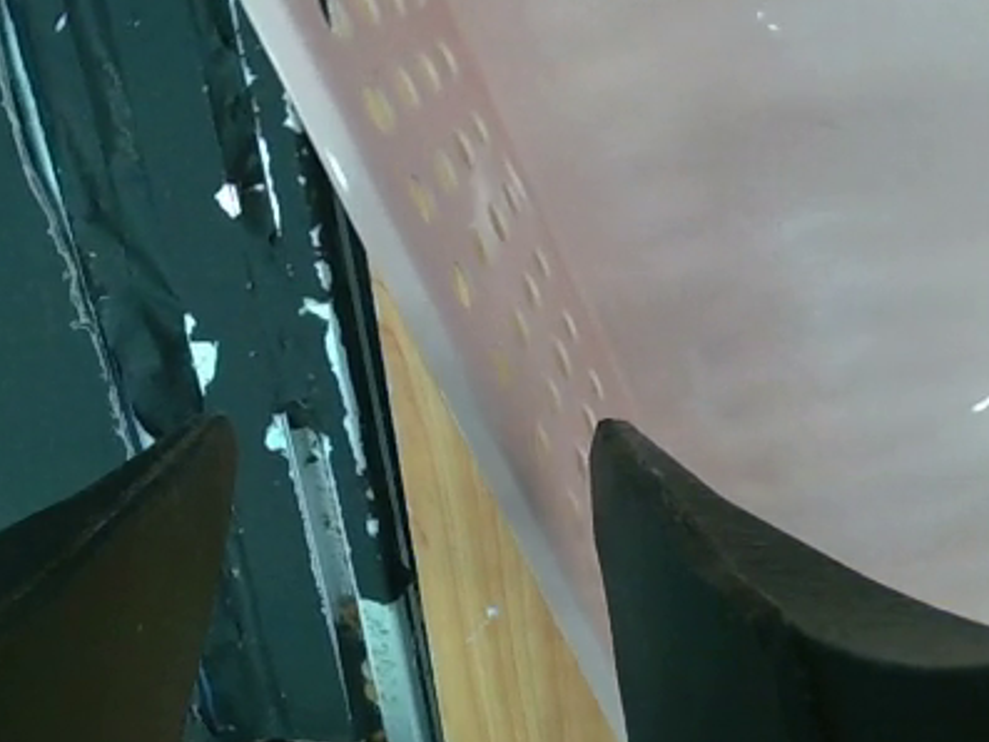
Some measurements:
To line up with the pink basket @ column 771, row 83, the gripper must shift right.
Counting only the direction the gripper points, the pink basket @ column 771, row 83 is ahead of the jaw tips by 0.08 metres.
